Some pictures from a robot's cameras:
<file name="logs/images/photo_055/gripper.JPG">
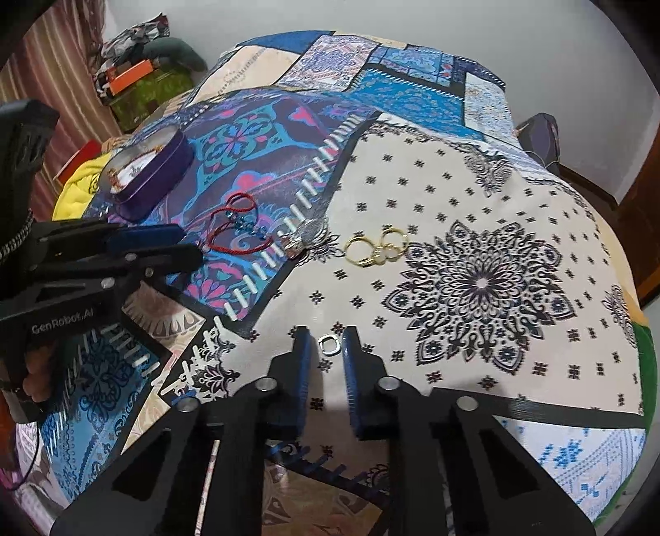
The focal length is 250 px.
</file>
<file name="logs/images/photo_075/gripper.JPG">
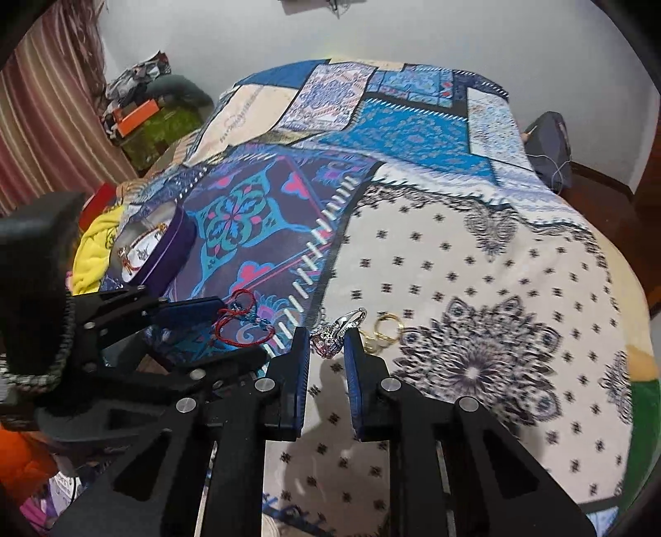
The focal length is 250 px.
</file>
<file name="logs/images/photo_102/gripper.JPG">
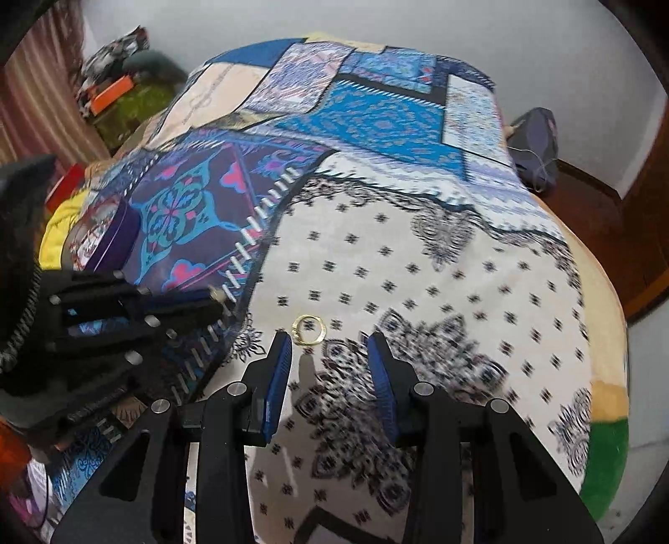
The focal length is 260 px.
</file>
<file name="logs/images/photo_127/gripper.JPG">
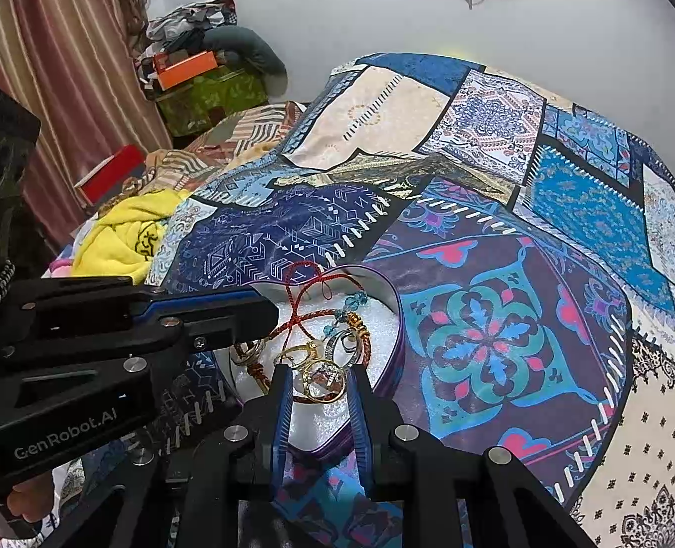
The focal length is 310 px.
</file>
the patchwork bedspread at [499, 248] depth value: 0.186 metres
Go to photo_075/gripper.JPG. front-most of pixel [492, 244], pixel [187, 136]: Pixel [492, 244]
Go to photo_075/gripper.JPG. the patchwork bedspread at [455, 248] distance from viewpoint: 0.161 metres
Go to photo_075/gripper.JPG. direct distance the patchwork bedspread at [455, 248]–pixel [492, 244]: 0.032 metres
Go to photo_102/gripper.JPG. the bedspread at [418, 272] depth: 0.152 metres
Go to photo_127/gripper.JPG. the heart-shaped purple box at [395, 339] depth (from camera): 0.141 metres
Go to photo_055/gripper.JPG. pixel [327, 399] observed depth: 0.103 metres
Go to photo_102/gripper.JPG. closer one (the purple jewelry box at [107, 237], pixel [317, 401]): Pixel [317, 401]
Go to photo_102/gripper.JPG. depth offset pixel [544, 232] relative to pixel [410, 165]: -0.104 metres
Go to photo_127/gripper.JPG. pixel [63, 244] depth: 1.133 metres
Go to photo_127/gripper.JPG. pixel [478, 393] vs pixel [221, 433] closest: Pixel [221, 433]
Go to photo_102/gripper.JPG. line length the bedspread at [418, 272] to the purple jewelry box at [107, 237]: 0.247 metres
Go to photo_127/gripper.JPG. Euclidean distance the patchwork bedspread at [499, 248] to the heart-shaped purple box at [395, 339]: 0.105 metres
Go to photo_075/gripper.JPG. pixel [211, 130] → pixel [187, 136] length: 0.637 metres
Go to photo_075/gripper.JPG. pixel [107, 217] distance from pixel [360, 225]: 0.601 metres
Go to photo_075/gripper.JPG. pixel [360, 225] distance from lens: 0.181 metres
